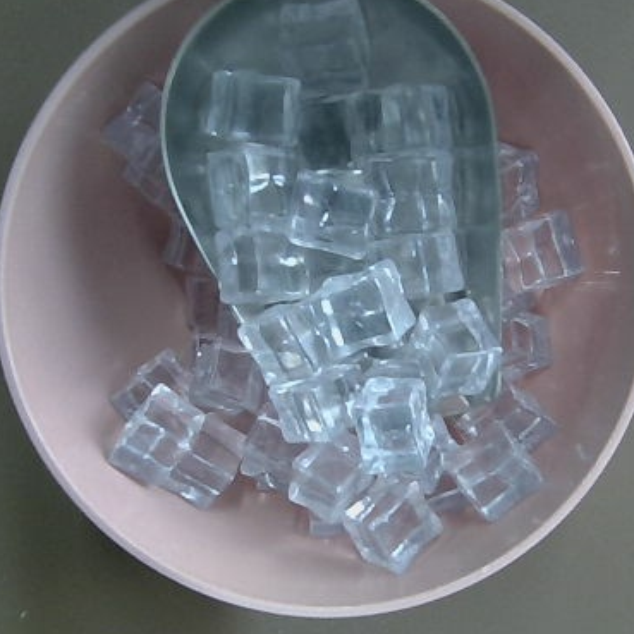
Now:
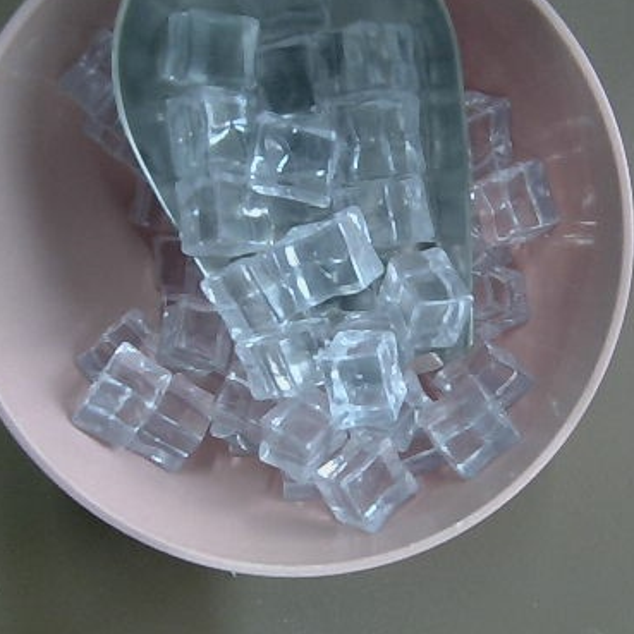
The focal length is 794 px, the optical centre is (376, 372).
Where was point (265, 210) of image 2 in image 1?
[300, 259]
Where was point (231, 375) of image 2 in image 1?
[262, 415]
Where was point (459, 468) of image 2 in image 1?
[484, 510]
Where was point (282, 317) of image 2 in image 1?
[316, 363]
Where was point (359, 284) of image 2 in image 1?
[393, 335]
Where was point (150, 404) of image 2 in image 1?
[184, 445]
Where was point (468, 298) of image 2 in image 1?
[497, 349]
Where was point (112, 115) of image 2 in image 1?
[154, 165]
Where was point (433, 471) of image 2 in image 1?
[458, 512]
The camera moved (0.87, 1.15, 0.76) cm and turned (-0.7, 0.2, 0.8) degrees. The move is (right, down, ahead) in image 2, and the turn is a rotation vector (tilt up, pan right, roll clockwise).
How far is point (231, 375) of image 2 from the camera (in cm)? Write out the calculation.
Match in image 1: (262, 415)
Lens distortion: small
Corrected for the turn = (262, 415) rotated by (0.7, -0.2, -0.8) degrees = (260, 407)
Disparity in y = 407 - 375 = 32 px
Pixels from centre = 407 - 372 = 35 px
Depth = (focal length · move down - pixels from centre · move ahead) / disparity = (794 · 1.15 - 35 · 0.76) / 32 = (913.1 - 26.6) / 32 = 886.5 / 32 = 27.7 cm
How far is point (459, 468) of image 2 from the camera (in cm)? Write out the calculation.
Match in image 1: (484, 510)
Lens distortion: small
Corrected for the turn = (484, 510) rotated by (0.7, -0.2, -0.8) degrees = (483, 498)
Disparity in y = 498 - 468 = 30 px
Pixels from centre = 498 - 372 = 126 px
Depth = (focal length · move down - pixels from centre · move ahead) / disparity = (794 · 1.15 - 126 · 0.76) / 30 = (913.1 - 95.76) / 30 = 817.34 / 30 = 27.2 cm
